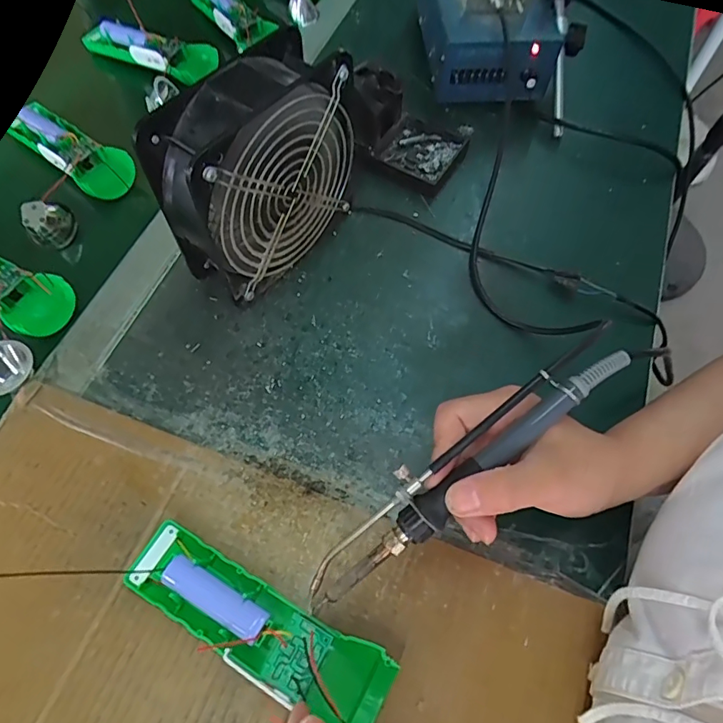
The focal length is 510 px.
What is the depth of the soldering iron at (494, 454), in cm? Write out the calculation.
Edges: (313, 614), (617, 351)
True size across the view ≈ 20.7 cm
Size in pixels = √((617 - 313)² + (614 - 351)²) = 402 px
Distance from the camera = focal length × true size / size in pixels = 510 × 20.7 / 402 = 26.3 cm
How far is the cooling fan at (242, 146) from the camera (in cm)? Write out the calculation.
Edges: (150, 187), (352, 58)
True size across the view ≈ 16.8 cm
Size in pixels = √((352 - 150)² + (187 - 58)²) = 240 px
Distance from the camera = focal length × true size / size in pixels = 510 × 16.8 / 240 = 35.7 cm
